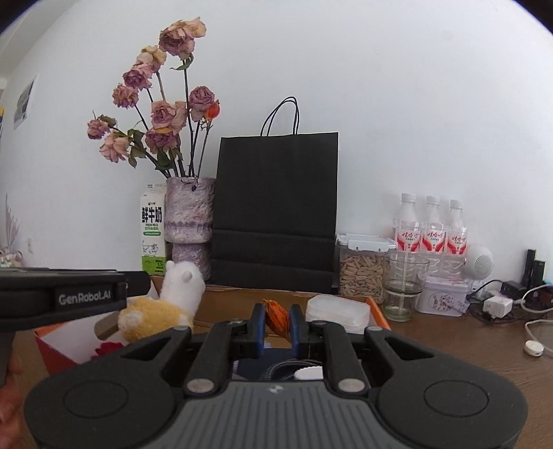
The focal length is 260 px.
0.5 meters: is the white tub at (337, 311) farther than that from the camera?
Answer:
No
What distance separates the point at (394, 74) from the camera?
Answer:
Its depth is about 0.471 meters.
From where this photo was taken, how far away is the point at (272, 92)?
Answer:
0.550 meters.
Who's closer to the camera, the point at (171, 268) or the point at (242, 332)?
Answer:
The closer one is the point at (242, 332).
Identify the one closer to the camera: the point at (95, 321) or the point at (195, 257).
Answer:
Pretty sure it's the point at (95, 321).
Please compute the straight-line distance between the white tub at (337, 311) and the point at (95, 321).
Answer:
I'd say 0.274 meters.
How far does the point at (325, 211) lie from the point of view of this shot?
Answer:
0.458 meters from the camera.
